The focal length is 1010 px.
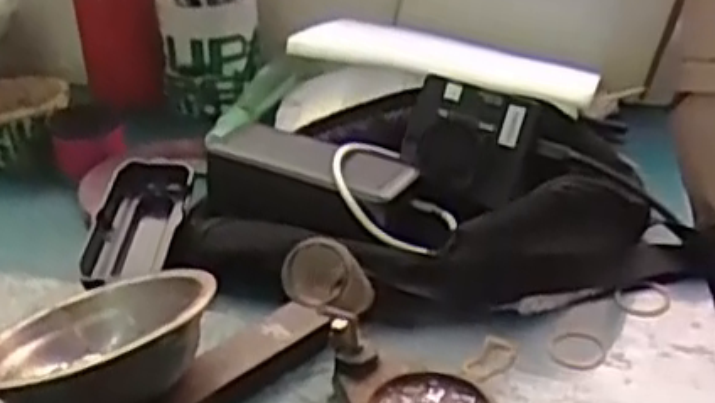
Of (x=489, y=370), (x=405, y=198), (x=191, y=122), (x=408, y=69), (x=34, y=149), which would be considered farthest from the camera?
(x=191, y=122)

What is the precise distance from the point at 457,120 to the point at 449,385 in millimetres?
189

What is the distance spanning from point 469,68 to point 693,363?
0.24m

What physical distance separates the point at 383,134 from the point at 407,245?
94 millimetres

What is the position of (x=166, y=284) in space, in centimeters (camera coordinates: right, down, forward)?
(-10.4, 4.5, 54.6)

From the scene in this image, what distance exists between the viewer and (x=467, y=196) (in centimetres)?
62.2

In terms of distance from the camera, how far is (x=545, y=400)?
50.8 centimetres

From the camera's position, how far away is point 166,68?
0.80 metres

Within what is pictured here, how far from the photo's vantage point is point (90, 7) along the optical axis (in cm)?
79.0

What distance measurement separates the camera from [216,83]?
79.8 centimetres

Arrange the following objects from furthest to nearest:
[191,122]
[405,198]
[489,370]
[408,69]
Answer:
1. [191,122]
2. [408,69]
3. [405,198]
4. [489,370]

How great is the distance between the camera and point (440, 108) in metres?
0.64

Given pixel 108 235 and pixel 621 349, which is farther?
pixel 108 235

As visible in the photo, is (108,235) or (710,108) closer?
(108,235)

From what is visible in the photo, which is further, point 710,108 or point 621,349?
point 710,108

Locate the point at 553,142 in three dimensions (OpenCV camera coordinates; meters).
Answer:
(0.123, -0.037, 0.641)

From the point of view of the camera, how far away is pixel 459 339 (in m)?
0.55

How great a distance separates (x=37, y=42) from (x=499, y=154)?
0.47 meters

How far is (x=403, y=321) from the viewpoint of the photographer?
57.0 centimetres

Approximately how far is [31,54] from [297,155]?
0.38m

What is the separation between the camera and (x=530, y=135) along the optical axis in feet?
2.08

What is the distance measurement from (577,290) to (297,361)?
0.548 ft

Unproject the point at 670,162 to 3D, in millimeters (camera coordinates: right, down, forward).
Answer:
(233, -29, 766)
